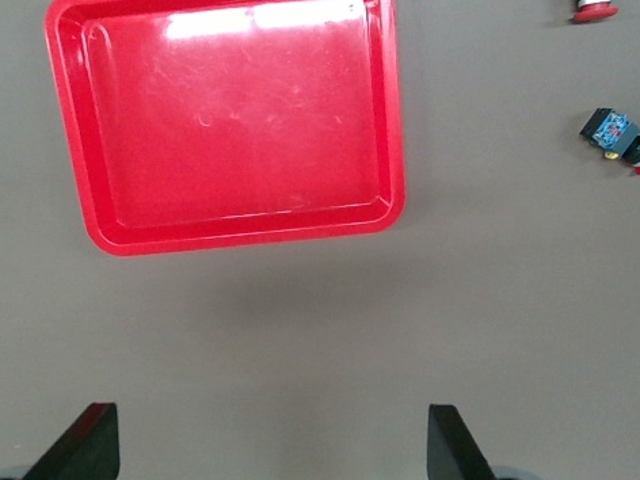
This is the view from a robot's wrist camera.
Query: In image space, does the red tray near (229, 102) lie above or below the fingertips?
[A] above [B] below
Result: A
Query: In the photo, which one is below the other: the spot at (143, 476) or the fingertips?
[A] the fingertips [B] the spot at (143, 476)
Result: B
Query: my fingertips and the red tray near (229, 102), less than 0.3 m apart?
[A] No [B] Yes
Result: A
